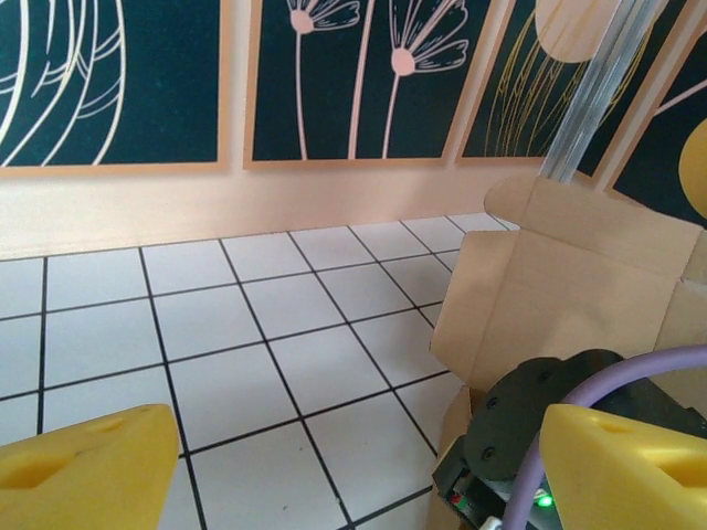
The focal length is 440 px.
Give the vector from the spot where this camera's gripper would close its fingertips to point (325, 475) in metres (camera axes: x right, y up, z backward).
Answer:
(-0.023, -0.136, -0.263)

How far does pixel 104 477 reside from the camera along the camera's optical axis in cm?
6.8

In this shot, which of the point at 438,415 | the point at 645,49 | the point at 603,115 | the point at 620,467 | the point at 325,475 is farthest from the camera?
the point at 603,115

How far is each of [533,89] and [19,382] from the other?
2.523ft

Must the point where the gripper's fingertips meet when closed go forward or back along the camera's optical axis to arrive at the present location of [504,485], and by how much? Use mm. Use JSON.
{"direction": "forward", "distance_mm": 67}

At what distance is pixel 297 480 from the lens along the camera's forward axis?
0.349 m

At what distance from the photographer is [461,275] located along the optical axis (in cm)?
39.9

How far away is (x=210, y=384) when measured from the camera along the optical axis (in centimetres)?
40.7

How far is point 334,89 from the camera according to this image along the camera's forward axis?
547 mm

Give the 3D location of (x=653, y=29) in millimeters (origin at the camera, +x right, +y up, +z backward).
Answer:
(471, 372, -676)

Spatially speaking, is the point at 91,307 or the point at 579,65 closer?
the point at 91,307

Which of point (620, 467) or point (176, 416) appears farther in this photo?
point (176, 416)

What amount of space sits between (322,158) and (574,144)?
489 mm

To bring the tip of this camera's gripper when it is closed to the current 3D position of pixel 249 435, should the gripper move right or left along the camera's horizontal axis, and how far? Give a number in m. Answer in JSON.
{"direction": "left", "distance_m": 0.089}

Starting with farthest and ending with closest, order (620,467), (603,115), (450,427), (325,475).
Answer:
(603,115)
(450,427)
(325,475)
(620,467)

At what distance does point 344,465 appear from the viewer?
367 millimetres

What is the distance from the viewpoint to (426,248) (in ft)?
2.230

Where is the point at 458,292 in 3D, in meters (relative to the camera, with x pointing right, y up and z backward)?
(0.098, -0.022, -0.399)

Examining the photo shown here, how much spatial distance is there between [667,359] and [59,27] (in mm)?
509

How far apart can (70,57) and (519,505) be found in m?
0.499

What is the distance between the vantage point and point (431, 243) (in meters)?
0.695

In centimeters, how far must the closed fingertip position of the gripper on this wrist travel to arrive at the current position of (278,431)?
31.5

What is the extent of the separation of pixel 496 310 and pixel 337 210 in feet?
1.110

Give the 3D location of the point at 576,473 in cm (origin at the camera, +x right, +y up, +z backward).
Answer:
(4.2, -3.8, -8.1)

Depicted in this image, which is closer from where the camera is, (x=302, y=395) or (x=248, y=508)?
(x=248, y=508)

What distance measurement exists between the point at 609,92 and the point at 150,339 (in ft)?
2.599

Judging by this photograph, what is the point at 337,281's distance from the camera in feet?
1.875
